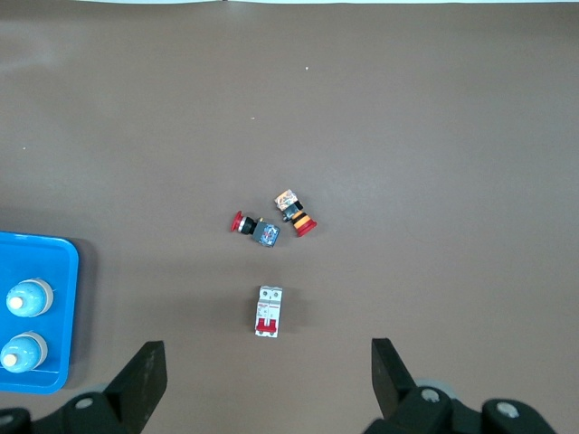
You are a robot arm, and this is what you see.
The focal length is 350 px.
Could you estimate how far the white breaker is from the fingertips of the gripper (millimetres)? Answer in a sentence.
From the fingertips, the distance to the white breaker comes to 390 millimetres.

